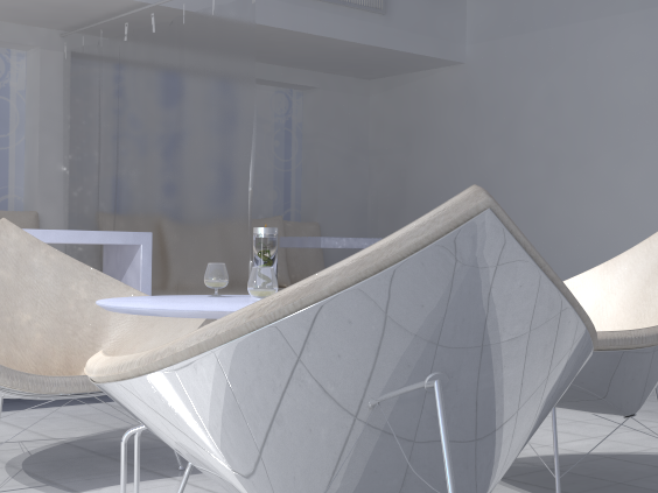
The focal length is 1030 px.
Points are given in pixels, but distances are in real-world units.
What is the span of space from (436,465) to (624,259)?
180 cm

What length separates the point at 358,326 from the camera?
149 cm

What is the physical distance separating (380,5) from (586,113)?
149cm

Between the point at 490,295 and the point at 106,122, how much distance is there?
465 cm

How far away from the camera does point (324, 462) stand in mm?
1608

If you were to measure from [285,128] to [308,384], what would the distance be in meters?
6.32

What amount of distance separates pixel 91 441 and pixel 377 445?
2.16 m

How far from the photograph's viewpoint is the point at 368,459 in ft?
5.32

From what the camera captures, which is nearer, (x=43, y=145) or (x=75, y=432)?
(x=75, y=432)

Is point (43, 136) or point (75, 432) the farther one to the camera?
point (43, 136)

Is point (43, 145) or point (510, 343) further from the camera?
point (43, 145)

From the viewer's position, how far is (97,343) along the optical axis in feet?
11.0

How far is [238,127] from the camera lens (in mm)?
4929

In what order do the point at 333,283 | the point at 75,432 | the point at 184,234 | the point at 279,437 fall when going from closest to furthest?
1. the point at 333,283
2. the point at 279,437
3. the point at 75,432
4. the point at 184,234

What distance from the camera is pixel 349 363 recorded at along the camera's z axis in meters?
1.52

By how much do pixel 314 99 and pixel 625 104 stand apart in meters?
2.43

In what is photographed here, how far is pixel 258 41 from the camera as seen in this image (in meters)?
6.60

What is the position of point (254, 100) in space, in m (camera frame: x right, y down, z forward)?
(-0.35, -0.68, 4.84)

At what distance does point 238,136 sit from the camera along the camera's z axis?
4.92 meters

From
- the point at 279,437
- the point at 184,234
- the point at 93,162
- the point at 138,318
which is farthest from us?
the point at 93,162

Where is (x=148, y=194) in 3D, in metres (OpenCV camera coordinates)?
(-0.97, -0.28, 5.55)

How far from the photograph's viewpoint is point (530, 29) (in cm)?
682

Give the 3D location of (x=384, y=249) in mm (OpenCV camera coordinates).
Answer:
(78, 5, 1453)
